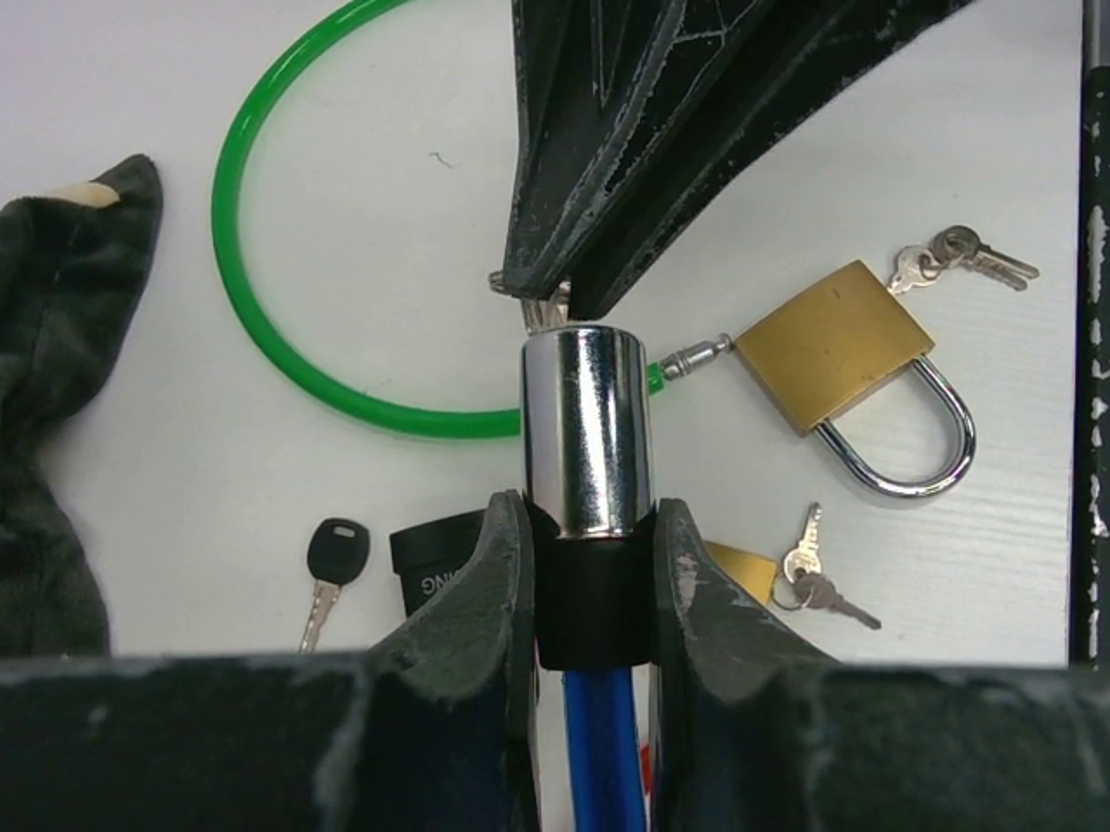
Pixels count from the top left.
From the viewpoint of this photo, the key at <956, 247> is 33.0 centimeters away.
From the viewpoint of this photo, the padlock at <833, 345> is 31.0 centimeters away.
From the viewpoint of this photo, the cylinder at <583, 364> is 13.2 centimeters away.
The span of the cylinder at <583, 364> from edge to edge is 2.2 centimeters.
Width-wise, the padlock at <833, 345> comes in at 6.0 centimeters.
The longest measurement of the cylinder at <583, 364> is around 3.7 centimeters.
